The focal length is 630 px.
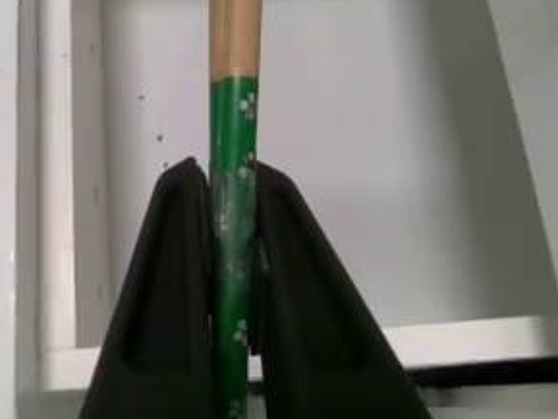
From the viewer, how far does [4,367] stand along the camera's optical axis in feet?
0.771

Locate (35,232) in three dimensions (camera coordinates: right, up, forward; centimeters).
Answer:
(-11.6, -1.1, 28.3)

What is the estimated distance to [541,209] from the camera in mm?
273

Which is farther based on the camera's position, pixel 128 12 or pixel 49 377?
pixel 128 12

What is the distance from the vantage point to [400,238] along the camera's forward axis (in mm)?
451

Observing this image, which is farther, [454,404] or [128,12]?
[128,12]

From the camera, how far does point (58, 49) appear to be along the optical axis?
0.317 metres

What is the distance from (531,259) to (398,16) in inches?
7.97

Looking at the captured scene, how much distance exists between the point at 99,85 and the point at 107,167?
2.32 inches

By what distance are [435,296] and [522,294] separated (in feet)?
0.187

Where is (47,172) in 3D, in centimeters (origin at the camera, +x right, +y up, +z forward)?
(-11.7, 1.8, 29.8)

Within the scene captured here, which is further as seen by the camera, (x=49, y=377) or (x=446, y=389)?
(x=446, y=389)

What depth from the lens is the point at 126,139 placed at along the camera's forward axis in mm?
451

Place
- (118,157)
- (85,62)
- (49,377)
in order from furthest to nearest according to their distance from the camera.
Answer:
(118,157) > (85,62) > (49,377)

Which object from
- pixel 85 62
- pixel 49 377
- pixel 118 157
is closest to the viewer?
pixel 49 377

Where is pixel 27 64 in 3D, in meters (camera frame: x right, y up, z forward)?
(-0.124, 0.071, 0.291)

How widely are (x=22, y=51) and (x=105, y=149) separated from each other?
16.0 centimetres

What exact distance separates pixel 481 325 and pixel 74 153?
21.2 centimetres

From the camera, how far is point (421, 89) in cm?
48.2

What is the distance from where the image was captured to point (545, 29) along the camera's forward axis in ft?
0.856

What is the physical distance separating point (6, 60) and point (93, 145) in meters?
0.114

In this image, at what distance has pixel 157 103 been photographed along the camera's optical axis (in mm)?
463

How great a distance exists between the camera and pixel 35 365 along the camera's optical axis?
262 mm
